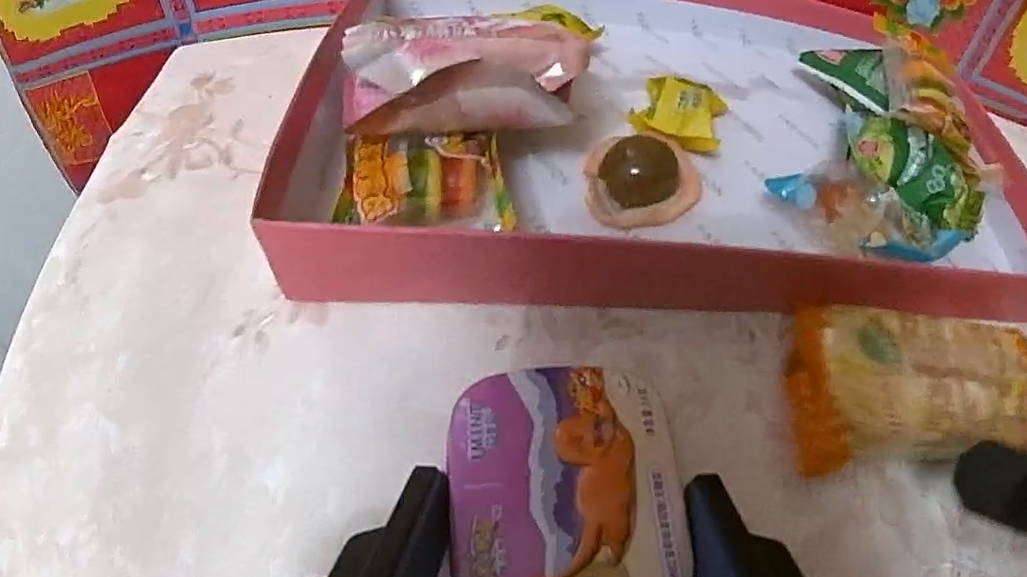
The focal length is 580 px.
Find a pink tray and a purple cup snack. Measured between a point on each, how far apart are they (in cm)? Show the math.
Pink tray: pixel (314, 258), depth ≈ 13.4 cm
Purple cup snack: pixel (567, 510), depth ≈ 10.9 cm
Offset in the image plane ≈ 8.2 cm
Depth offset = 13.4 - 10.9 = 2.5 cm
Straight-line distance = sqrt(offset in the image plane^2 + depth offset^2) = sqrt(8.2^2 + 2.5^2) = 8.6 cm
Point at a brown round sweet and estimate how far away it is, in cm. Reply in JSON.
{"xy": [641, 172], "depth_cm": 17.5}
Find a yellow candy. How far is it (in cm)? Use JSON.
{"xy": [683, 108], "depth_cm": 18.6}
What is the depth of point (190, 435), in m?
0.13
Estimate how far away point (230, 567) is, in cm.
11.2
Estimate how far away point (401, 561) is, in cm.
8.6
